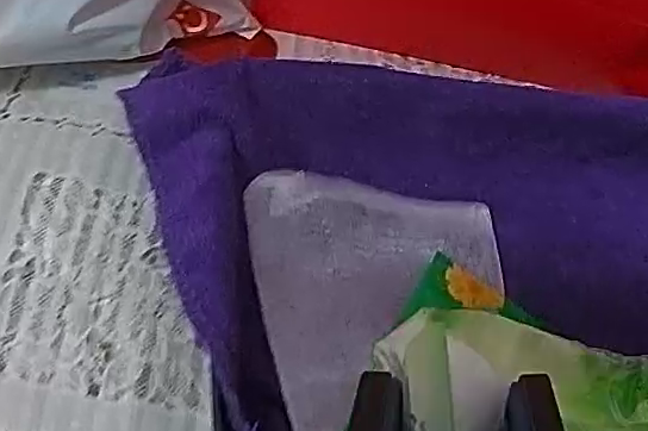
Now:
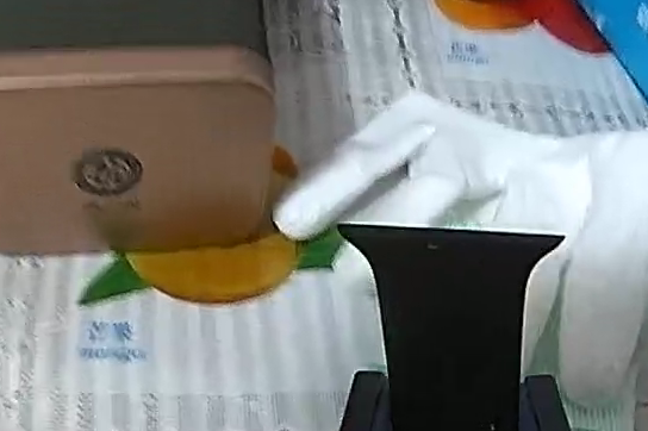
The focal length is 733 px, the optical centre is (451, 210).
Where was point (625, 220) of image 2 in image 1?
out of view
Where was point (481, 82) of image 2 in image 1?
out of view
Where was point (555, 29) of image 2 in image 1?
out of view
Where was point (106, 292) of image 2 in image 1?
out of view
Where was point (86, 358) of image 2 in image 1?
out of view
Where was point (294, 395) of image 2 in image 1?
out of view
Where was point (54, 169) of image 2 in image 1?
out of view
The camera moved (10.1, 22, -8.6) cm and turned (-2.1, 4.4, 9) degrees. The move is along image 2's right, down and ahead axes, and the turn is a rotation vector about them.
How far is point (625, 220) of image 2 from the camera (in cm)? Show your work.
In image 1: out of view, so can't triangulate
Estimated depth ≈ 19.2 cm
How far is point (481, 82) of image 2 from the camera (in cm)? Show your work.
In image 1: out of view, so can't triangulate
Estimated depth ≈ 26.9 cm
